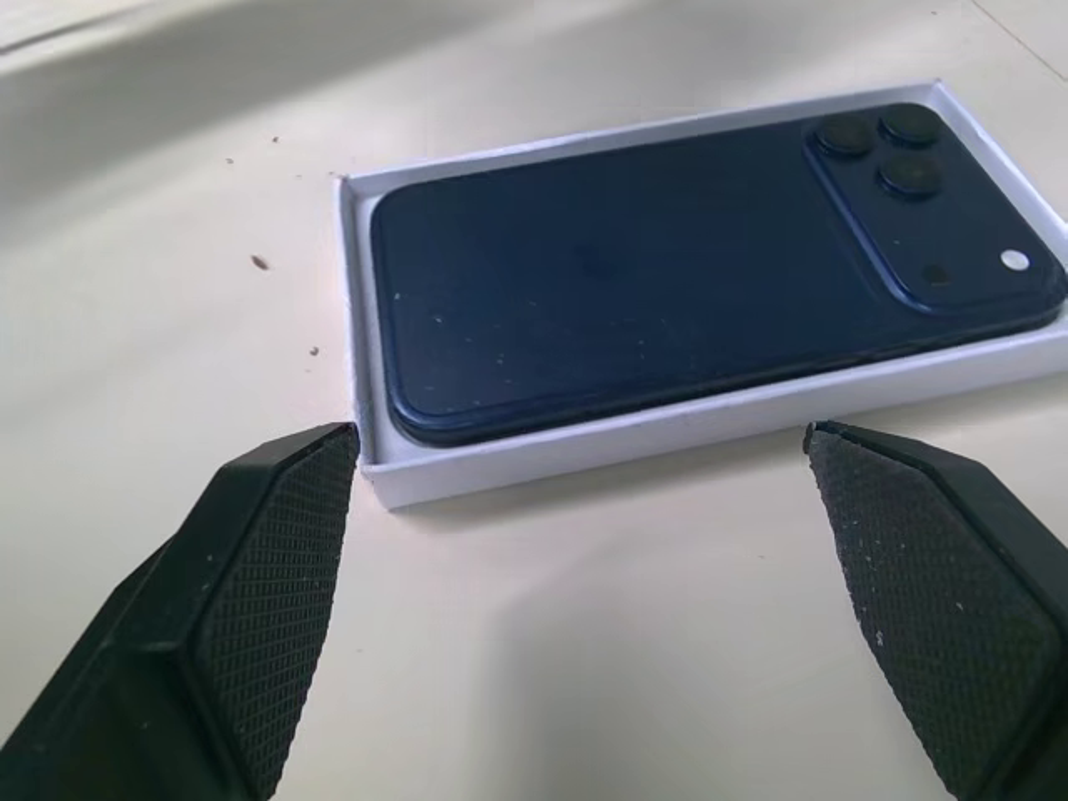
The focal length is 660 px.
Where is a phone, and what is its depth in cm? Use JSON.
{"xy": [598, 284], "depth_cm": 15.6}
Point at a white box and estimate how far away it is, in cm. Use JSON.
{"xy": [406, 471], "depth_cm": 13.5}
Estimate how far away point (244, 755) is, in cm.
6.3
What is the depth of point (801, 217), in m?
0.165
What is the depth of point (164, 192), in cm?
22.0
